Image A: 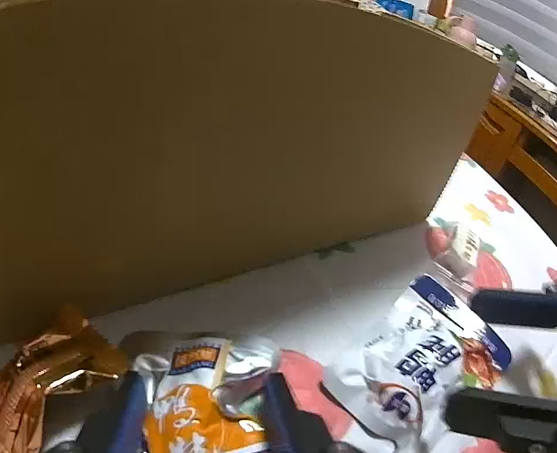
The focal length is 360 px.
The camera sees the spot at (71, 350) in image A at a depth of 0.098 metres.
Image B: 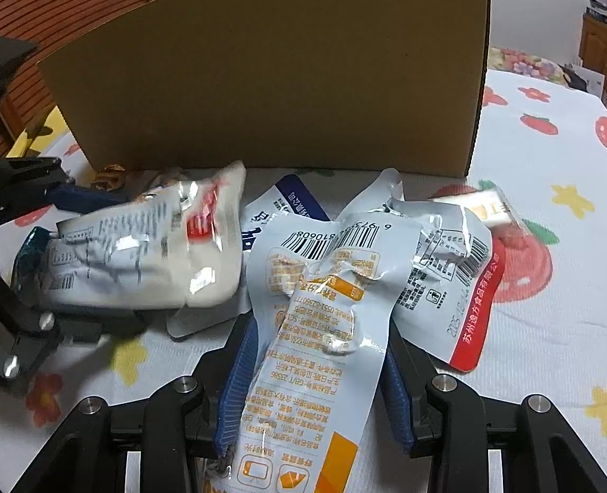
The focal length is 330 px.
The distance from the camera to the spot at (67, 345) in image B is 0.139 metres.
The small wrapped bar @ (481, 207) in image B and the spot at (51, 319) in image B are 0.193 metres apart.
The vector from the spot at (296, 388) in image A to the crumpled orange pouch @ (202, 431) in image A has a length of 0.047 metres.
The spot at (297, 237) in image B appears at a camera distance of 0.122 metres.
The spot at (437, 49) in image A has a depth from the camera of 0.126 metres.
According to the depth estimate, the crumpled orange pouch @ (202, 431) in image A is 0.092 metres from the camera.
